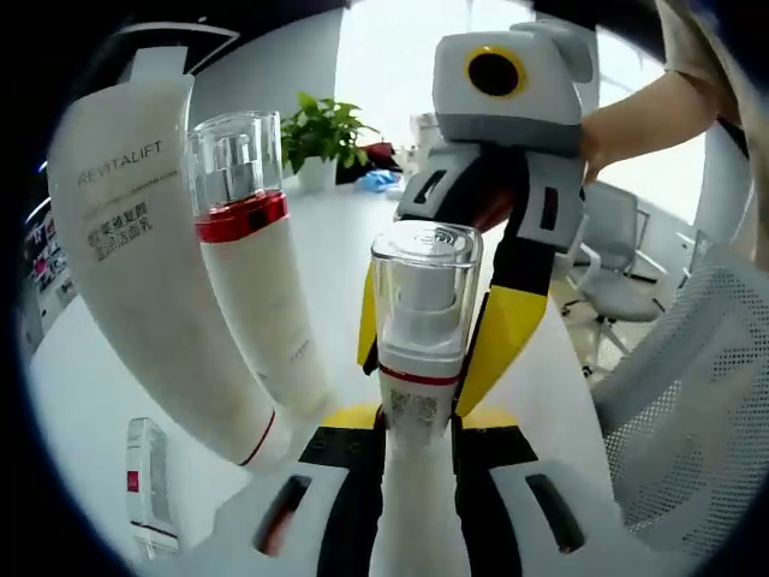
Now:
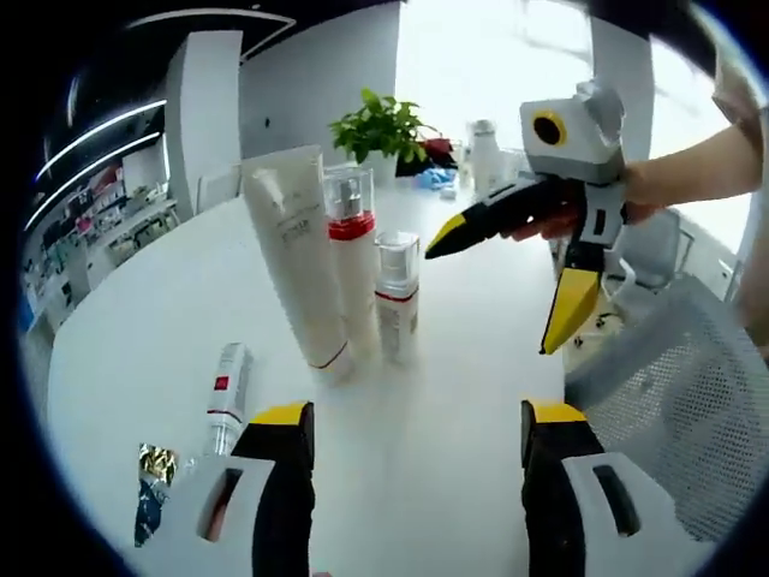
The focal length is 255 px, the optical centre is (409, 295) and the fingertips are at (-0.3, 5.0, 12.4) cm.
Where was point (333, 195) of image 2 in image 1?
[210, 160]
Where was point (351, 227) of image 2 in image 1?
[238, 215]
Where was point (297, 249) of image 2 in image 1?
[127, 263]
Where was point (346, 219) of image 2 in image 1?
[233, 202]
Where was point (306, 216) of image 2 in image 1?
[145, 196]
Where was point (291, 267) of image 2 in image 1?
[116, 300]
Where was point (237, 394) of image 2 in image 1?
[153, 499]
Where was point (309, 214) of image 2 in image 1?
[151, 191]
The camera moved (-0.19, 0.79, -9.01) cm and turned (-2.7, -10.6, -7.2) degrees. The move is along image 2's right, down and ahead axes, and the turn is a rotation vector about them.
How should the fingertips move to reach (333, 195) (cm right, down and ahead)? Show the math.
Match in image 1: (210, 160)
Lens distortion: too large to triangulate
Depth by eye ≈ 16.0 cm
Right of the camera ≈ -5.2 cm
Down from the camera ≈ -6.9 cm
From the fingertips = (right, down, depth) − fingertips = (-5.2, -6.9, 16.0) − (-0.3, 5.0, 12.4) = (-4.9, -11.9, 3.6) cm
Would closing now pinch that exact spot? no
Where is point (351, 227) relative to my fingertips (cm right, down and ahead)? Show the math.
Match in image 1: (238, 215)
Lens distortion: too large to triangulate
Depth by eye ≈ 17.3 cm
Right of the camera ≈ -4.1 cm
Down from the camera ≈ -4.8 cm
From the fingertips = (right, down, depth) − fingertips = (-4.1, -4.8, 17.3) − (-0.3, 5.0, 12.4) = (-3.8, -9.8, 4.9) cm
Would closing now pinch that exact spot? no
